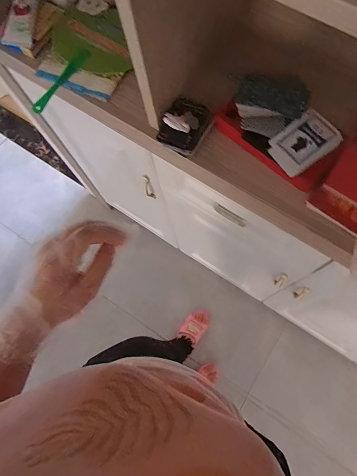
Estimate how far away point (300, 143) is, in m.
0.485
